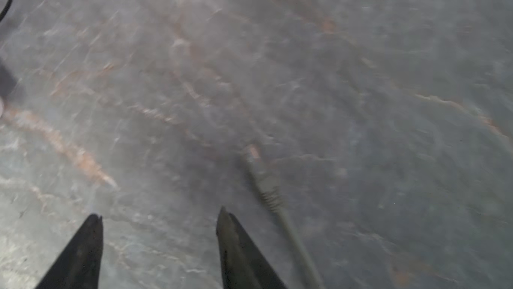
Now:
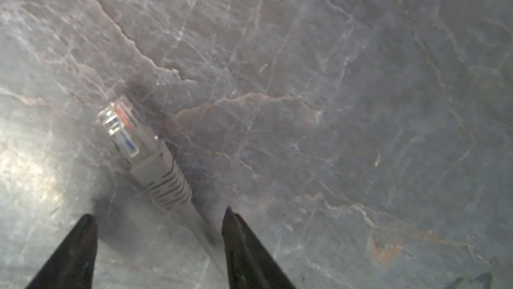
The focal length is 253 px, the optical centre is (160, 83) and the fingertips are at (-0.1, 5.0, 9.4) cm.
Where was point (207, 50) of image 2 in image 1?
[286, 129]
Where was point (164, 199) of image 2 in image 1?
[272, 203]
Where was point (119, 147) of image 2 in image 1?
[250, 171]
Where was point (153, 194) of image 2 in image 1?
[266, 199]
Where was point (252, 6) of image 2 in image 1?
[306, 112]
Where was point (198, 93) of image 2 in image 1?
[283, 150]
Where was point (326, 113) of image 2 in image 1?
[348, 170]
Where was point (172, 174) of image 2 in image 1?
[277, 188]
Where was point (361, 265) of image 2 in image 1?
[387, 285]
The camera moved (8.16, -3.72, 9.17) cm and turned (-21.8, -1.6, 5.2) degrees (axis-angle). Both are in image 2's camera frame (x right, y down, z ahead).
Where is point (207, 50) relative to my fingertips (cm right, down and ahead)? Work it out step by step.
Match in image 1: (286, 129)
Lens distortion: small
Without the rotation = (286, 129) rotated by (21.8, 1.6, -5.2) degrees = (296, 19)
Parallax in x = 296 - 207 = 89 px
Pixels from centre = 296 - 160 = 136 px
Depth = (focal length · move right - pixels from centre · move ahead) / parallax = (253 · 8.16 - 136 · 9.17) / 89 = (2064.48 - 1247.12) / 89 = 817.36 / 89 = 9.2 cm
Right of the camera = (x - centre x) · depth / focal length = (207 - 160) · 9.2 / 253 = 1.7 cm
Down from the camera = (y - centre y) · depth / focal length = (50 - 83) · 9.2 / 253 = -1.2 cm
Offset = (right, down, depth) - fingertips = (1.7, -1.2, 9.2) - (-0.1, 5.0, 9.4) = (1.8, -6.2, -0.2) cm
Is that point where the fingertips would close? no
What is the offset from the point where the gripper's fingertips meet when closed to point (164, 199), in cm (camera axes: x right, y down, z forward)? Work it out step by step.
Match in image 1: (272, 203)
Lens distortion: small
Without the rotation = (272, 203) rotated by (21.8, 1.6, -5.2) degrees = (276, 90)
Parallax in x = 276 - 164 = 112 px
Pixels from centre = 276 - 160 = 116 px
Depth = (focal length · move right - pixels from centre · move ahead) / parallax = (253 · 8.16 - 116 · 9.17) / 112 = (2064.48 - 1063.72) / 112 = 1000.76 / 112 = 8.9 cm
Right of the camera ≈ 0.1 cm
Down from the camera ≈ 3.8 cm
Offset = (right, down, depth) - fingertips = (0.1, 3.8, 8.9) - (-0.1, 5.0, 9.4) = (0.2, -1.2, -0.5) cm
Is that point where the fingertips would close? maybe
